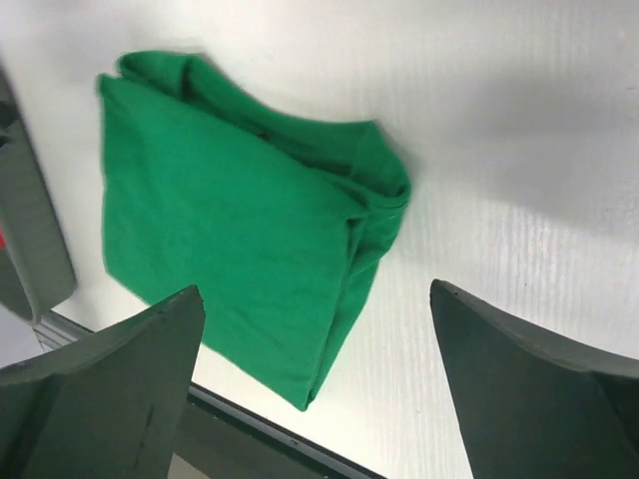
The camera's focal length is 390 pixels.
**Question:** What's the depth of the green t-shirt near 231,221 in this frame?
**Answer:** roughly 27.5 cm

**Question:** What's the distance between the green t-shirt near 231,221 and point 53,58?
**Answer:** roughly 26.5 cm

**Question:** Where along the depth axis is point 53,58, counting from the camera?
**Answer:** roughly 36.7 cm

